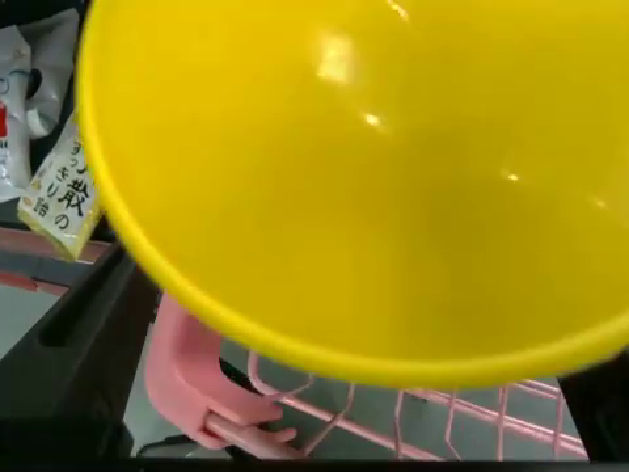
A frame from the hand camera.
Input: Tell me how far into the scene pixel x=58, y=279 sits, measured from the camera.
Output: 99.1 centimeters
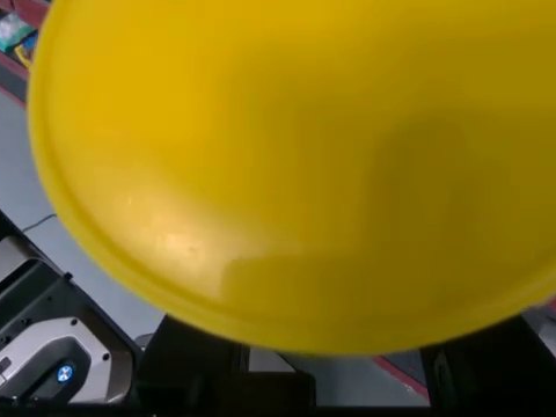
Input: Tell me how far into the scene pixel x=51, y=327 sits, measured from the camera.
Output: 43.0 centimeters
